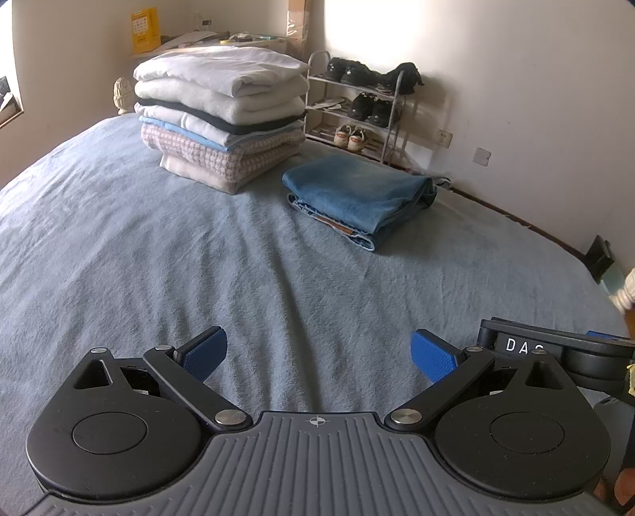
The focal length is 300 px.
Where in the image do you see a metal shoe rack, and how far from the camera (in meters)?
[357,111], 1.279 meters

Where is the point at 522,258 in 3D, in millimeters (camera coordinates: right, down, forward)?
(398, -6, 483)

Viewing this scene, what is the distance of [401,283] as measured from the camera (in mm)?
411

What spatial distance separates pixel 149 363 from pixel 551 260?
0.689 m

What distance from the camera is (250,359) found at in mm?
318

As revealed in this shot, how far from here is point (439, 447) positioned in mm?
50

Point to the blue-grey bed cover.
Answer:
[158, 258]

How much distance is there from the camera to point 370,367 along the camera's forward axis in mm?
326

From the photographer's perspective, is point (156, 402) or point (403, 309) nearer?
point (156, 402)

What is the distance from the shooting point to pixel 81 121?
1117 mm

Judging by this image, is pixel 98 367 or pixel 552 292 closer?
pixel 98 367

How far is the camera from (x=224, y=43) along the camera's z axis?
1.122 meters

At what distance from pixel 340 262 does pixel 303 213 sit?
12.1cm

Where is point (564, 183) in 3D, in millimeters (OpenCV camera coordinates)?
(1319, -419, 1148)

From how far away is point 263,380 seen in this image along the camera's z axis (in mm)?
305

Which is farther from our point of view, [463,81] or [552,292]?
[463,81]

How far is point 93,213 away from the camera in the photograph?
0.459 meters

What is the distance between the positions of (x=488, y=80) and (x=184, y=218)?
1445mm

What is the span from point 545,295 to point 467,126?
3.914 ft
